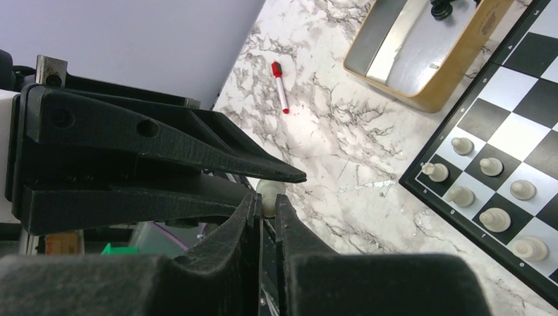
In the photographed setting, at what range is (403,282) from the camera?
0.032 m

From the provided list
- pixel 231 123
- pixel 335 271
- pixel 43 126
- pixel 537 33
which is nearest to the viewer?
pixel 335 271

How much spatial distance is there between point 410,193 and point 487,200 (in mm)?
78

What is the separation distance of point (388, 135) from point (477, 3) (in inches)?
6.26

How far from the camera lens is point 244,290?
0.082 meters

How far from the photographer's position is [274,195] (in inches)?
6.09

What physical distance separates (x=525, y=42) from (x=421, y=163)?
13.6cm

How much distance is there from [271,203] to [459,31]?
30.3 cm

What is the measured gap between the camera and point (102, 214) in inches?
5.54

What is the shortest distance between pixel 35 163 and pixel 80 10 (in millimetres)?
550

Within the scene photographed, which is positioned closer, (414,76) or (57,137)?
(57,137)

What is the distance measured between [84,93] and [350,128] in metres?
0.328

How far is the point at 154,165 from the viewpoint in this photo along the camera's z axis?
6.70 inches

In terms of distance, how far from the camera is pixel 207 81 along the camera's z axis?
722 millimetres

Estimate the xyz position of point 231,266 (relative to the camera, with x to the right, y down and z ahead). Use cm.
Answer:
(-1.0, 2.4, 6.6)

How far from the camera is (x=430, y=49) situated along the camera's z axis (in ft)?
1.121

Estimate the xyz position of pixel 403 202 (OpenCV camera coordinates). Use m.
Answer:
(0.137, 0.049, 0.335)

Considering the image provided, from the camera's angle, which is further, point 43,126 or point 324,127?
point 324,127

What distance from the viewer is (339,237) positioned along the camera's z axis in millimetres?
388

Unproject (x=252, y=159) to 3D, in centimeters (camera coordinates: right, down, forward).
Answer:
(-1.4, 0.1, 16.1)

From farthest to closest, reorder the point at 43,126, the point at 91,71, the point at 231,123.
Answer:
the point at 91,71 > the point at 231,123 > the point at 43,126

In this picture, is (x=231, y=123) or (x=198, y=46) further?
(x=198, y=46)

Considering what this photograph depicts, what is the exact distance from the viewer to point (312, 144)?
45.4cm
